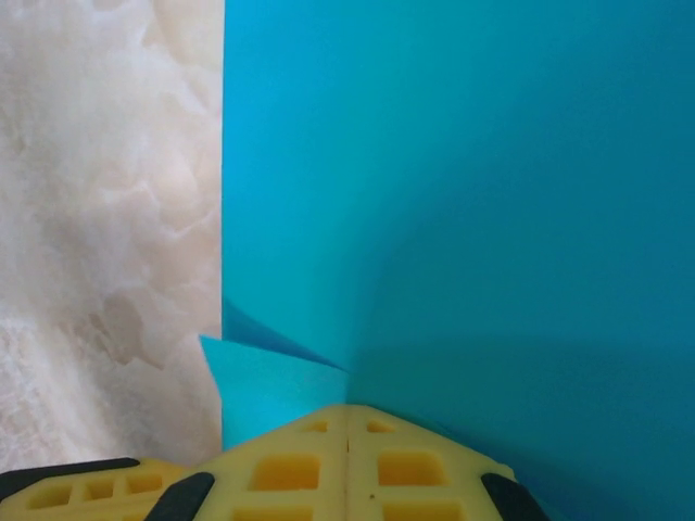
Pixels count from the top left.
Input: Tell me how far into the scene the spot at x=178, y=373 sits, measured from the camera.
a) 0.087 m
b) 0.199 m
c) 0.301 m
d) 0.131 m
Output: d
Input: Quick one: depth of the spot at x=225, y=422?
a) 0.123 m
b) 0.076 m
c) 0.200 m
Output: a
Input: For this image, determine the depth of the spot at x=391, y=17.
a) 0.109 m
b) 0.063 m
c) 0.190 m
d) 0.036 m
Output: b
